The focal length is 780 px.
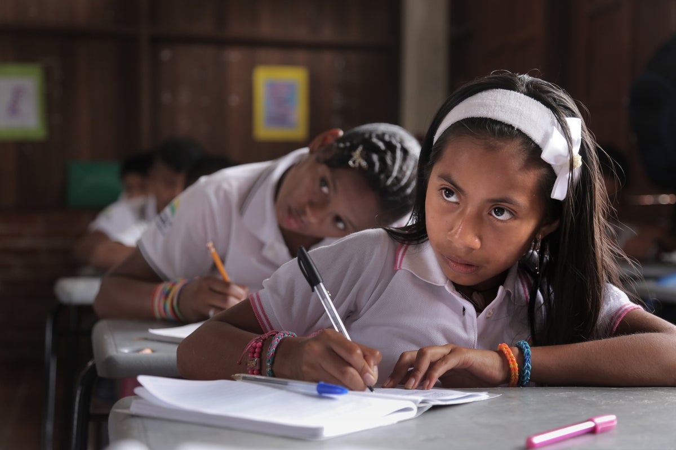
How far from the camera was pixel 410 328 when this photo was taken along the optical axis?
45.6 inches

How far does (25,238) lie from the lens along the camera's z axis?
16.6ft

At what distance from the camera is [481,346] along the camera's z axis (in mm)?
1195

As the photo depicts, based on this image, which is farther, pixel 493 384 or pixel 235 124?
pixel 235 124

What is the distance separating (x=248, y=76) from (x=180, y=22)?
0.58m

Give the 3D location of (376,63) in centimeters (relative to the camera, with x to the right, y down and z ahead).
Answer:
(28, -118, 567)

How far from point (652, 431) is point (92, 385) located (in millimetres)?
1029

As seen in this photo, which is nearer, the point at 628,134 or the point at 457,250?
the point at 457,250

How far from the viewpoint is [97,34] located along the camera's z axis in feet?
17.2

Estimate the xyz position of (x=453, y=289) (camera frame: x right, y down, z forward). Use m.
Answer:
(0.17, 0.10, 1.18)

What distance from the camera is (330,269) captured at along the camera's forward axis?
115 cm

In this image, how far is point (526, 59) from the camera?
15.2 feet

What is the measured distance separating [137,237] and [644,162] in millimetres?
2077

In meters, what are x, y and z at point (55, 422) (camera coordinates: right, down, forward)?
(-1.36, 0.95, 3.73)

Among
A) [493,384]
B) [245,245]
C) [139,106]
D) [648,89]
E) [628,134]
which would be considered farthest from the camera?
[139,106]

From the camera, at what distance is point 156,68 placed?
17.7ft

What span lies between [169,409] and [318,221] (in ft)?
3.08

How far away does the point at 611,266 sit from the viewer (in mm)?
1241

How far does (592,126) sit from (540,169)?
3.26 m

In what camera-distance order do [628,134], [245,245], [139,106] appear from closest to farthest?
1. [245,245]
2. [628,134]
3. [139,106]

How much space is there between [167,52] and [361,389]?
4875 mm

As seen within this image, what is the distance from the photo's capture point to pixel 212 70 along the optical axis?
5438 millimetres

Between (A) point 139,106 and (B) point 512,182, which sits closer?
(B) point 512,182
